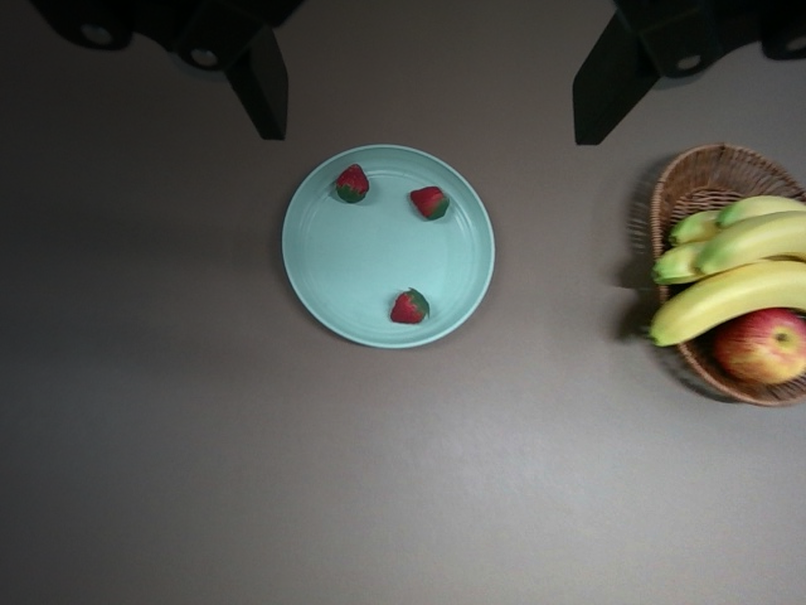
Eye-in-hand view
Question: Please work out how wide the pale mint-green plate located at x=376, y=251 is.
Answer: 19.8 centimetres

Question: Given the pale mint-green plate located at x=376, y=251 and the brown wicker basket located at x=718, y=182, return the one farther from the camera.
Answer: The brown wicker basket

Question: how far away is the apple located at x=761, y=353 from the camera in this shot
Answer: 43.7 centimetres

